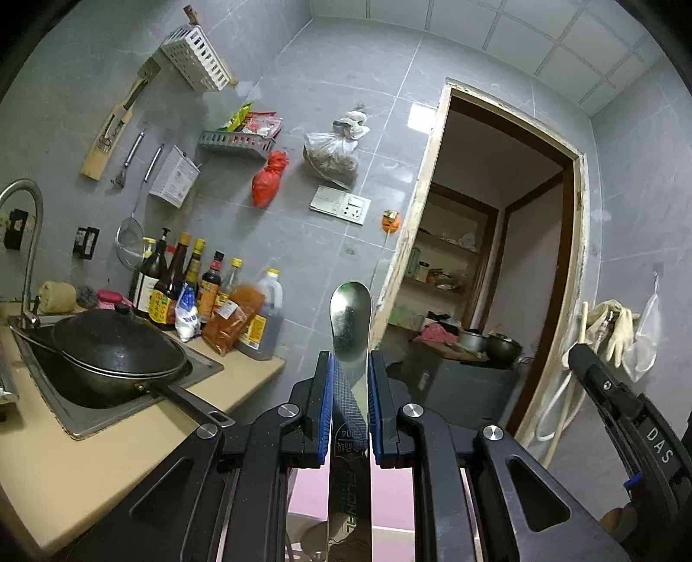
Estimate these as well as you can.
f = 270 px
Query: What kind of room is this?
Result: A kitchen with grey tiled walls
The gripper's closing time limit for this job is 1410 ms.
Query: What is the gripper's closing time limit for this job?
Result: The closing time limit is 1410 ms.
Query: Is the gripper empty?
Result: No, it is holding a shiny metal utensil.
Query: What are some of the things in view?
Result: Lidded pan, sink, faucet, bottles, strainer, wall baskets, plastic bags, gloves, doorway
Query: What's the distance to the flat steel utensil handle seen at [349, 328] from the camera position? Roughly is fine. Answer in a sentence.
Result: The z-distance from the camera to the flat steel utensil handle seen at [349, 328] is 0.13 meters.
